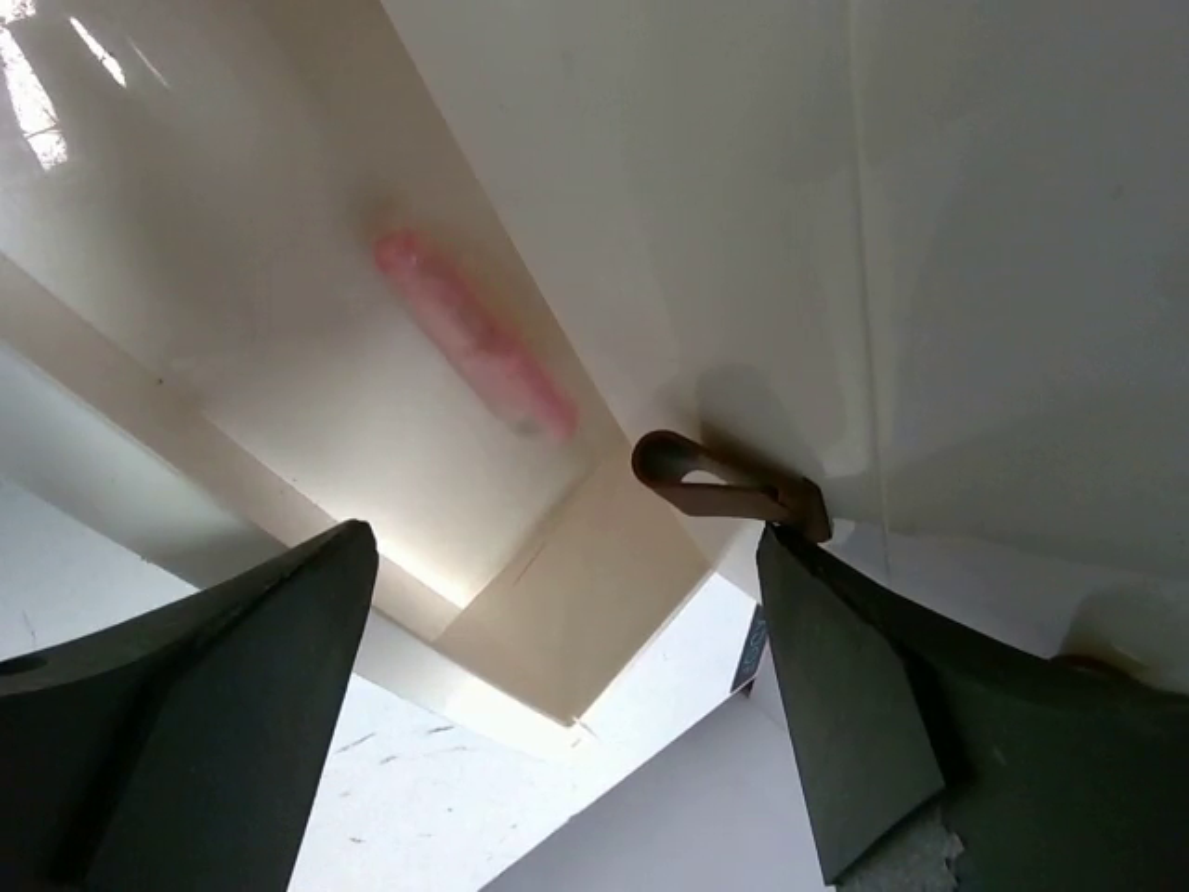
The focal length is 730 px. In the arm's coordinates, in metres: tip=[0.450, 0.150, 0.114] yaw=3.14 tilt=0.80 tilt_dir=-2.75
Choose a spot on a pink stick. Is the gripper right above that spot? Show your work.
Pink stick: pixel (474, 352)
Going straight down, the gripper lands at: (340, 371)
Gap right in the picture: about 0.043 m
Gap up in the picture: about -0.008 m (as if seen from straight overhead; perspective puts the point's pixel above the landing spot)
Picture right, in the arm's axes = (cos(yaw), sin(yaw)) = (cos(3.14), sin(3.14)) = (-1.000, 0.002)
Picture up, in the arm's axes = (-sin(yaw), cos(yaw)) = (-0.002, -1.000)
Move = gap right * picture right + gap up * picture up = 0.043 * (-1.000, 0.002) + (-0.008) * (-0.002, -1.000) = (-0.043, 0.008) m
Target = tip + move = (0.450, 0.150) + (-0.043, 0.008) = (0.407, 0.158) m
Distance to move = sqrt((-0.043)^2 + 0.008^2) = 0.044 m
Lined up (within 0.02 m)? 0.044 >= 0.02, so no
